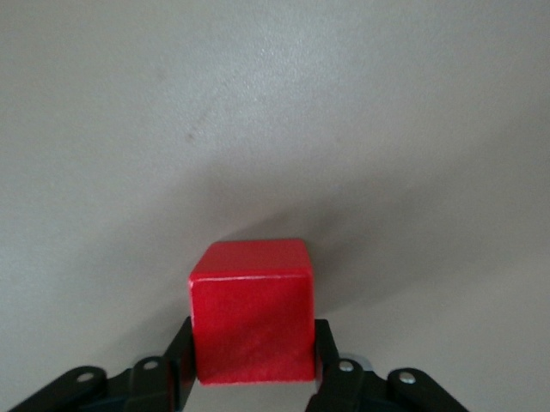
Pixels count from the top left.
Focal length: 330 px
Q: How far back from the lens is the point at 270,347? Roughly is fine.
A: 134 millimeters.
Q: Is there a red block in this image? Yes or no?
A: Yes.
